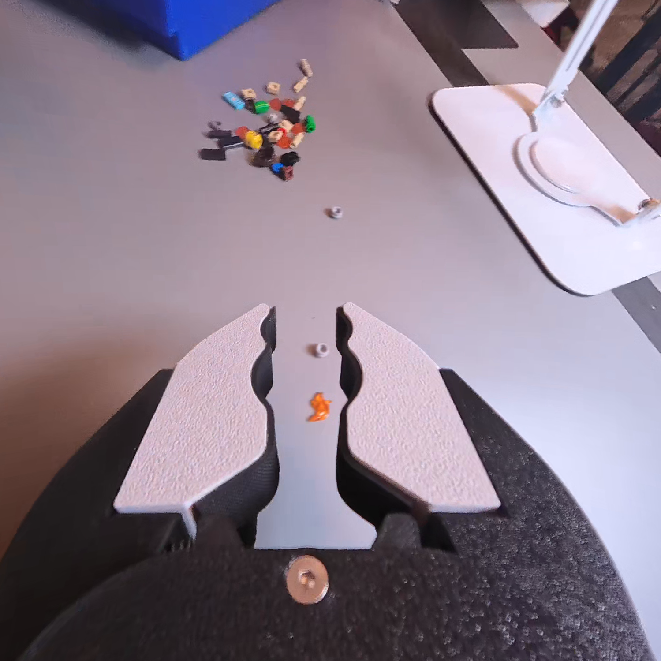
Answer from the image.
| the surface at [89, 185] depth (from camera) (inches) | 8 |
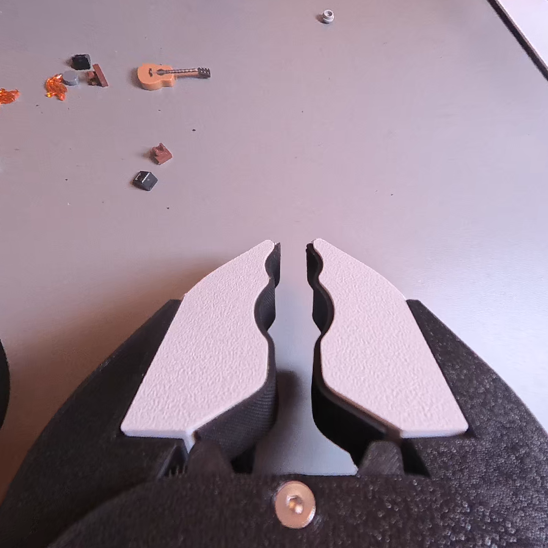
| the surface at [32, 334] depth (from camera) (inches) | 6 |
